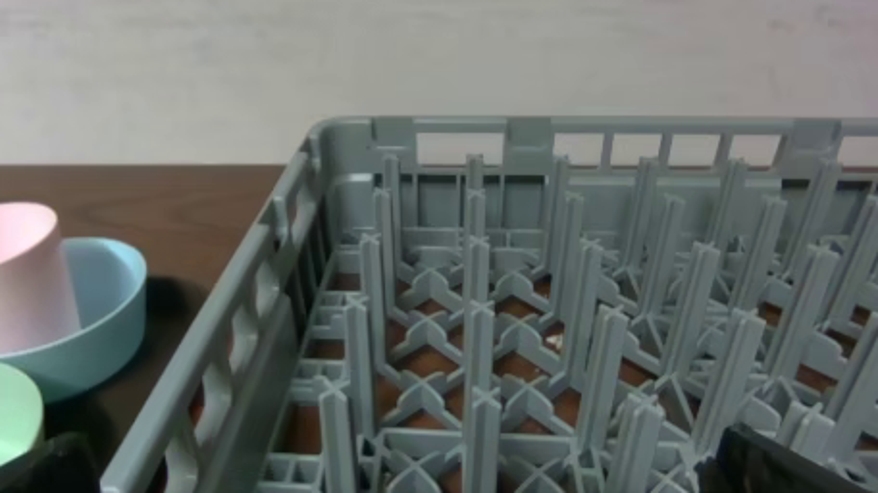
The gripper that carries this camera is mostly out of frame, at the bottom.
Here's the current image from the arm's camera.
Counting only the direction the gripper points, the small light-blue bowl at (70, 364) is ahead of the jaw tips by 205 millimetres.
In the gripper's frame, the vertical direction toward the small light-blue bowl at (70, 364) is down.
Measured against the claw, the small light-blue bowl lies left.
